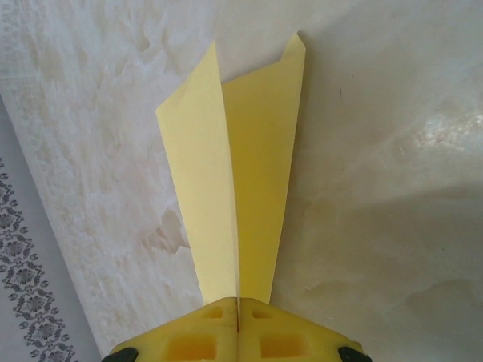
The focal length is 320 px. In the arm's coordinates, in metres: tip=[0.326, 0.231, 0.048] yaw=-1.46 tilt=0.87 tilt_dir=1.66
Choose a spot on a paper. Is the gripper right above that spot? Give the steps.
Paper: at (229, 140)
Where the gripper would land: (314, 263)
Error right in the image ~ -0.037 m
Error up in the image ~ 0.040 m
Image right, in the arm's axes = (cos(yaw), sin(yaw)) = (cos(-1.46), sin(-1.46)) = (0.111, -0.994)
Image up, in the arm's axes = (-sin(yaw), cos(yaw)) = (0.994, 0.111)
Move = error right * image right + error up * image up = -0.037 * (0.111, -0.994) + 0.040 * (0.994, 0.111) = (0.036, 0.041) m
New position = tip + move = (0.326, 0.231) + (0.036, 0.041) = (0.362, 0.272) m
Length of the move = sqrt(0.036**2 + 0.041**2) = 0.055 m
Lined up (within 0.02 m)? 0.055 >= 0.02, so no
